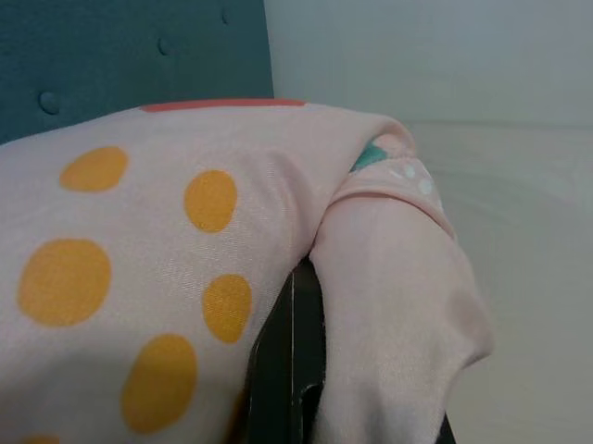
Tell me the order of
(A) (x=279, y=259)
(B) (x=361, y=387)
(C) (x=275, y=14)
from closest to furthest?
(B) (x=361, y=387) → (A) (x=279, y=259) → (C) (x=275, y=14)

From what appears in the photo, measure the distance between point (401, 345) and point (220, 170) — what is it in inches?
2.01

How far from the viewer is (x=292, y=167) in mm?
93

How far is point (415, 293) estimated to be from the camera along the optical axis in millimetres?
77

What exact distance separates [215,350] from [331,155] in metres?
0.061

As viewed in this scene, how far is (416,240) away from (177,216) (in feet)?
0.183

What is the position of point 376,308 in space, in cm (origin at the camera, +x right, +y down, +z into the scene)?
(1.5, 1.7, 7.3)

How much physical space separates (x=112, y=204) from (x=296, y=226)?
0.040 meters

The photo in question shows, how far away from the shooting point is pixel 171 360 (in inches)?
2.51

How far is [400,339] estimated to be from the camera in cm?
6.8

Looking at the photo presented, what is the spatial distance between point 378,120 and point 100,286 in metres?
0.099

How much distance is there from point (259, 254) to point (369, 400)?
0.035 meters

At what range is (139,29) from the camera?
0.531 metres

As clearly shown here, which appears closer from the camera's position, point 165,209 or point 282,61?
point 165,209

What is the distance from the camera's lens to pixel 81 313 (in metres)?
0.060

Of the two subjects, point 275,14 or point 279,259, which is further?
point 275,14

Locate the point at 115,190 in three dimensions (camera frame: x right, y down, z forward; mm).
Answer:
(-35, -6, 72)

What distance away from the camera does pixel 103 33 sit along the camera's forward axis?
1.558 ft

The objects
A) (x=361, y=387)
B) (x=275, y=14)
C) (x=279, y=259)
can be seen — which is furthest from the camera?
(x=275, y=14)

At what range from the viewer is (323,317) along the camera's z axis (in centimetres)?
7.7

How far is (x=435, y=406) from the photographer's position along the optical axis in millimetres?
61

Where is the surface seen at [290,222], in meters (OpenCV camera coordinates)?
(-0.002, 0.001, 0.088)

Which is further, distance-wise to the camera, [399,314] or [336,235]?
[336,235]
